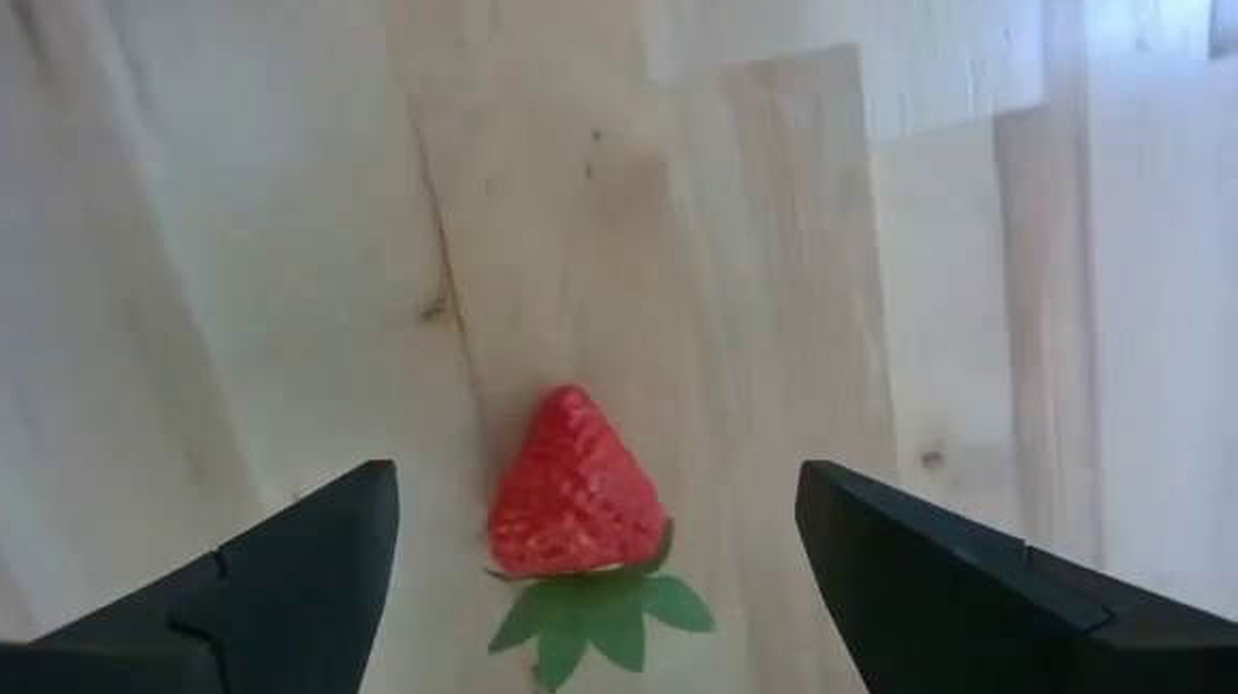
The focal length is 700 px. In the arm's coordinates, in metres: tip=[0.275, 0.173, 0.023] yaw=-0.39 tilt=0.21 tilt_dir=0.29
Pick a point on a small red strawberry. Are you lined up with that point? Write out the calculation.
Small red strawberry: pixel (582, 533)
Where the gripper would land: (595, 453)
Gap right in the picture ≈ -0.004 m
Gap up in the picture ≈ -0.012 m
Picture right, in the arm's axes = (cos(yaw), sin(yaw)) = (cos(-0.39), sin(-0.39)) = (0.925, -0.380)
Picture up, in the arm's axes = (-sin(yaw), cos(yaw)) = (0.380, 0.925)
Move = gap right × picture right + gap up × picture up = -0.004 × (0.925, -0.380) + (-0.012) × (0.380, 0.925) = (-0.008, -0.010) m
Target = tip + move = (0.275, 0.173) + (-0.008, -0.010) = (0.267, 0.163) m
Distance to move = √((-0.008)² + (-0.010)²) = 0.013 m
Lined up (within 0.02 m)? 0.013 < 0.02, so yes
